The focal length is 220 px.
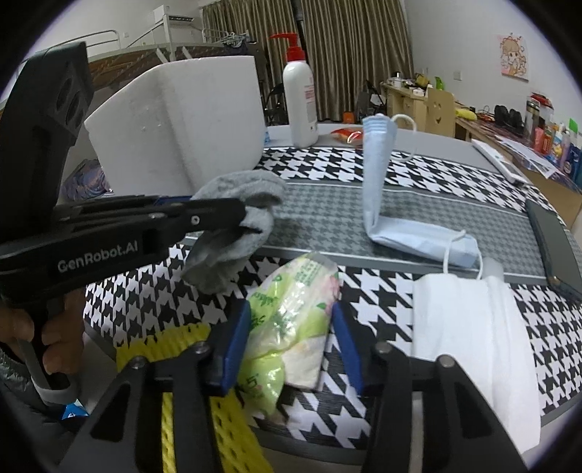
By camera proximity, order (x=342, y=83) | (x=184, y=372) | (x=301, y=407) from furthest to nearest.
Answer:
(x=342, y=83), (x=301, y=407), (x=184, y=372)

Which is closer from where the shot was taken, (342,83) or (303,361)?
(303,361)

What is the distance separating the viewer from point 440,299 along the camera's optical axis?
0.102 meters

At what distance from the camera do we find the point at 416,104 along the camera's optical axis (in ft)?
3.924

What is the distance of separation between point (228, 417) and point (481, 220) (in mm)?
271

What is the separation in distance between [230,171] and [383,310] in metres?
0.207

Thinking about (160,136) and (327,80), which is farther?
(327,80)

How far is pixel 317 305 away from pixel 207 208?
0.080 m

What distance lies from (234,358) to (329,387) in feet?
0.180

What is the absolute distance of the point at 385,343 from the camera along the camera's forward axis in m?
0.077

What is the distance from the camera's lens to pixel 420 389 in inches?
2.46

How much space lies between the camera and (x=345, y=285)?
14.5 cm

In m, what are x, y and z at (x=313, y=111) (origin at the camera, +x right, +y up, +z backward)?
(0.036, 0.220, -0.311)

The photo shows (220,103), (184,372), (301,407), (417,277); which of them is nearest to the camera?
(184,372)

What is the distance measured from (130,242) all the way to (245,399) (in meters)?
0.095

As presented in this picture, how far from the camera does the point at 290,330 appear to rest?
0.105 metres

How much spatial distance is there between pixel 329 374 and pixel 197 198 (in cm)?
13.0

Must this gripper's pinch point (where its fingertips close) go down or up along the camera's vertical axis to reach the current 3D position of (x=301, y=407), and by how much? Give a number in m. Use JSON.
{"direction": "down", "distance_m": 0.045}

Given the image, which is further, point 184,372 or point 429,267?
point 429,267

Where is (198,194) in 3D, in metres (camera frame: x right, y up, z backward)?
(-0.060, 0.035, -0.133)

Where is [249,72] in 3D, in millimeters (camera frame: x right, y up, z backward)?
(-54, 227, -219)

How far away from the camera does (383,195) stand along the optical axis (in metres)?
0.215

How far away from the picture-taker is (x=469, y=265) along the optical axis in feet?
0.415

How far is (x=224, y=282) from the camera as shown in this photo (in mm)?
143

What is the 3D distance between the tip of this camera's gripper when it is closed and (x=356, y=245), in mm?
75

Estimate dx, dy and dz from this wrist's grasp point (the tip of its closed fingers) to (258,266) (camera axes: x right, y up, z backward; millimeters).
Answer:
(-26, 23, -38)

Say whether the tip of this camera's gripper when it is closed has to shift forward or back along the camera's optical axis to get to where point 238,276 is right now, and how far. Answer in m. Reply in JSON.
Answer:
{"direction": "forward", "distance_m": 0.032}
